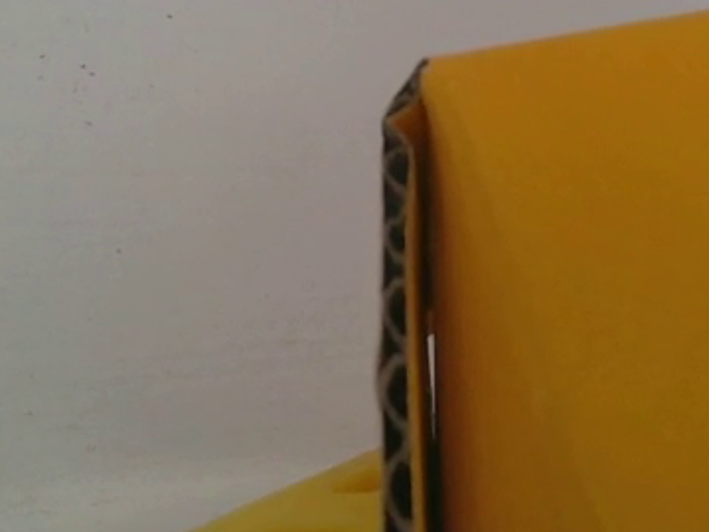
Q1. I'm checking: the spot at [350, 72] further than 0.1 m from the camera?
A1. yep

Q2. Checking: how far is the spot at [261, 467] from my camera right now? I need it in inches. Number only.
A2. 7.3

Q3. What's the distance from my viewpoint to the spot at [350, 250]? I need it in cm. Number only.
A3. 20.6

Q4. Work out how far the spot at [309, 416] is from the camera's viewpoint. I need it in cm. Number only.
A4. 19.2

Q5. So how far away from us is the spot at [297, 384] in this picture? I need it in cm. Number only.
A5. 19.3

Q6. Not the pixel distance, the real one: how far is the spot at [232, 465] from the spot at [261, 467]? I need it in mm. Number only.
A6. 7

